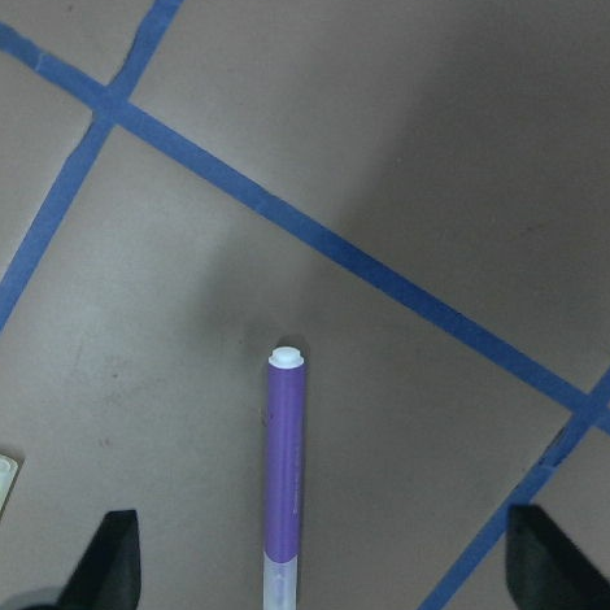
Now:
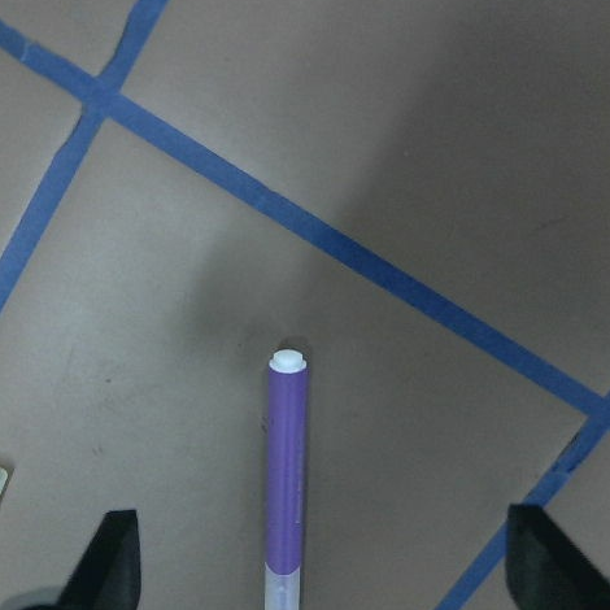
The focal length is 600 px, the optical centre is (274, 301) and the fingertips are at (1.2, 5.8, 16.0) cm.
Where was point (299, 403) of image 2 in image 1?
[297, 398]
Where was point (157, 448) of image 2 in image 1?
[161, 441]
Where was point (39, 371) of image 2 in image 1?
[49, 366]
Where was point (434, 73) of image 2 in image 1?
[426, 87]
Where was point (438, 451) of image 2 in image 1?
[429, 444]
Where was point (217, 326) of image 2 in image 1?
[219, 324]
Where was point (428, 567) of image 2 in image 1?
[421, 557]
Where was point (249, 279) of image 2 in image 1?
[250, 278]
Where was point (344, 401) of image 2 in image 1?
[340, 397]
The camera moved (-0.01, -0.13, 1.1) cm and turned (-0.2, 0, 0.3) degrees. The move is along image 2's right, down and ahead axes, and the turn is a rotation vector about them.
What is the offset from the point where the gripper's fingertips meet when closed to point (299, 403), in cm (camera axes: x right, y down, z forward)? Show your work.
Same point in image 1: (297, 398)
Lens distortion: small
With the camera's turn undone = (297, 398) rotated by (0.2, 0, -0.3) degrees = (297, 396)
Parallax in y = 396 - 403 = -7 px, too small to triangulate
Depth: about 23.2 cm
Right of the camera = (x - centre x) * depth / focal length = (299 - 274) * 23.2 / 600 = 1.0 cm
Down from the camera = (y - centre y) * depth / focal length = (403 - 301) * 23.2 / 600 = 3.9 cm
Offset = (right, down, depth) - fingertips = (1.0, 3.9, 23.2) - (1.2, 5.8, 16.0) = (-0.2, -1.9, 7.2) cm
Between the fingers? no
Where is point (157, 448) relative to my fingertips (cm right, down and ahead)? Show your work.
Same point in image 1: (161, 441)
Lens distortion: small
With the camera's turn undone = (161, 441) rotated by (0.2, 0, -0.3) degrees = (162, 439)
Parallax in y = 439 - 448 = -9 px, too small to triangulate
Depth: about 24.2 cm
Right of the camera = (x - centre x) * depth / focal length = (157 - 274) * 24.2 / 600 = -4.7 cm
Down from the camera = (y - centre y) * depth / focal length = (448 - 301) * 24.2 / 600 = 5.9 cm
Offset = (right, down, depth) - fingertips = (-4.7, 5.9, 24.2) - (1.2, 5.8, 16.0) = (-5.9, 0.1, 8.2) cm
Between the fingers? no
